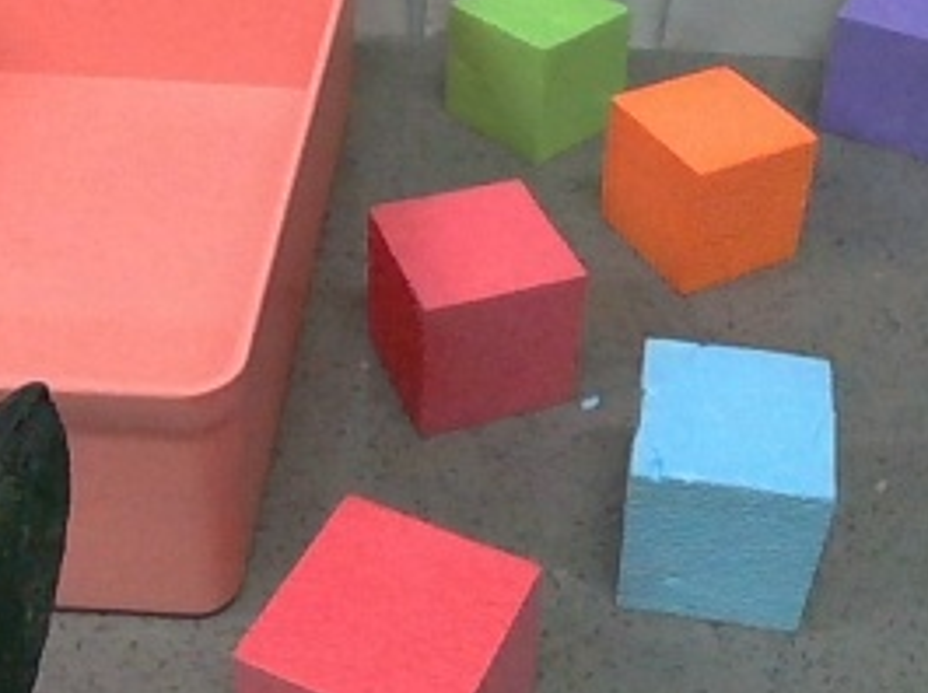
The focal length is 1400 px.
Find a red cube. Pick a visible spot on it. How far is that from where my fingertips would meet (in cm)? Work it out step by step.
Where the fingertips would meet: at (635, 479), depth ≈ 10.2 cm
Red cube: at (471, 271), depth ≈ 47.5 cm
Ahead = object depth - fingertip depth = 47.5 - 10.2 = 37.3 cm
Right of the fingertips ≈ -2.3 cm
Down from the fingertips ≈ 0.8 cm
Distance = √(ahead² + right² + down²) = √(37.3² + (-2.3)² + 0.8²) = 37.4 cm
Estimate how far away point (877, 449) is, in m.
0.50
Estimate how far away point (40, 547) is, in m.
0.09
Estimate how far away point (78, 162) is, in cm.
62.8
